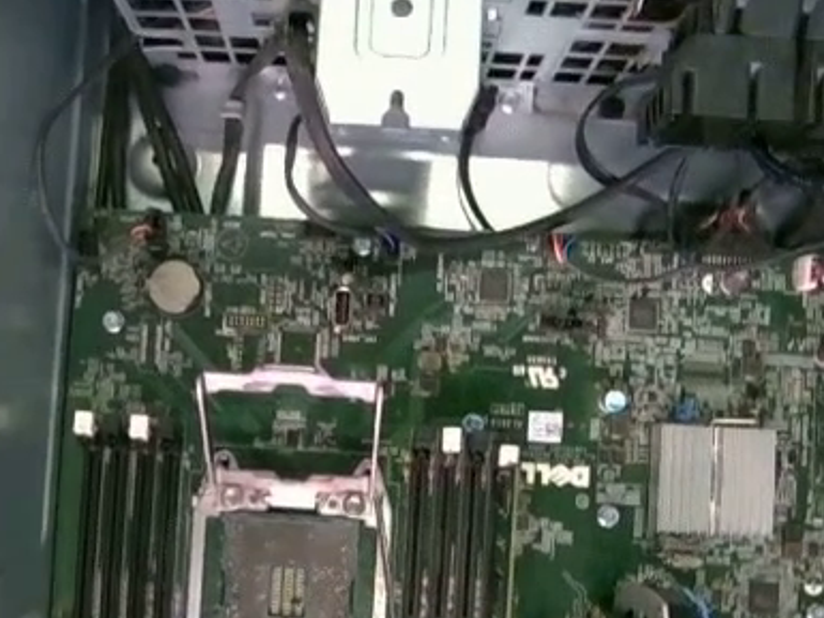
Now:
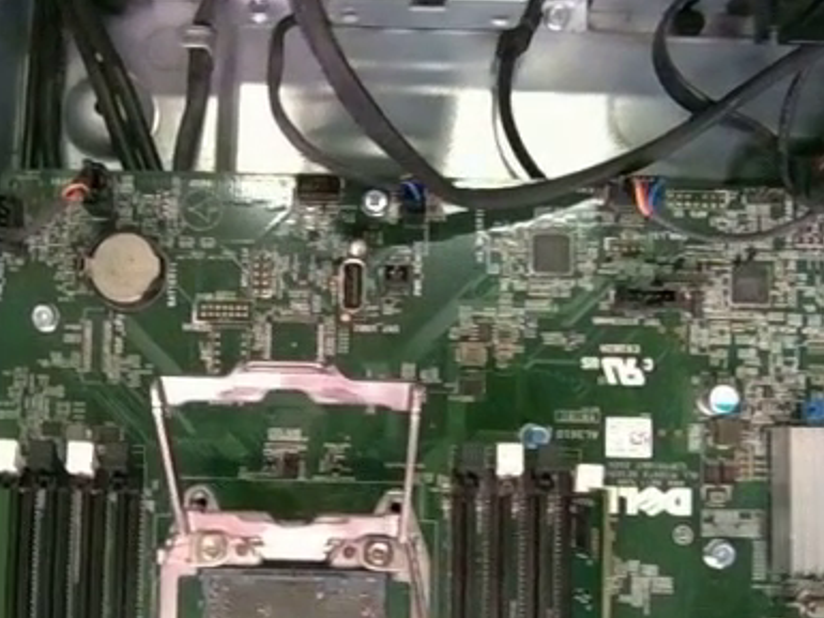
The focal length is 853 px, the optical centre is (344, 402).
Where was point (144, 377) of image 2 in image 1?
[185, 369]
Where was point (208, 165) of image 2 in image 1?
[238, 208]
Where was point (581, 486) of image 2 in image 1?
[502, 461]
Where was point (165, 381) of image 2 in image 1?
[206, 376]
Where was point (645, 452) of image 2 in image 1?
[556, 438]
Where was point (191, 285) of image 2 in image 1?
[222, 301]
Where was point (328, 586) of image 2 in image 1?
[316, 529]
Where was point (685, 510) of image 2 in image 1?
[585, 482]
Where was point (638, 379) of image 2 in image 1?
[554, 383]
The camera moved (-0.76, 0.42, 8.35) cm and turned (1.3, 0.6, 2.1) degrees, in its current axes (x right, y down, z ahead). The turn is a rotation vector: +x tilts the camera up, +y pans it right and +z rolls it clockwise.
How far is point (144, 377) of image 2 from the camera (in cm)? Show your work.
Match in image 1: (185, 369)
Lens distortion: small
Without the rotation = (185, 369) rotated by (-1.3, -0.6, -2.1) degrees = (175, 394)
Disparity in x = 175 - 144 = 31 px
Pixels from centre = 175 - 344 = -169 px
Depth = (focal length * move right - pixels from centre * move ahead) / disparity = (853 * (-0.76) - (-169) * 8.35) / 31 = (-648.28 - (-1411.15)) / 31 = 762.87 / 31 = 24.6 cm
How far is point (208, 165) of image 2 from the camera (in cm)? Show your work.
Match in image 1: (238, 208)
Lens distortion: small
Without the rotation = (238, 208) rotated by (-1.3, -0.6, -2.1) degrees = (223, 232)
Disparity in y = 232 - 165 = 67 px
Pixels from centre = 232 - 402 = -170 px
Depth = (focal length * move down - pixels from centre * move ahead) / disparity = (853 * 0.42 - (-170) * 8.35) / 67 = (358.26 - (-1419.5)) / 67 = 1777.76 / 67 = 26.5 cm
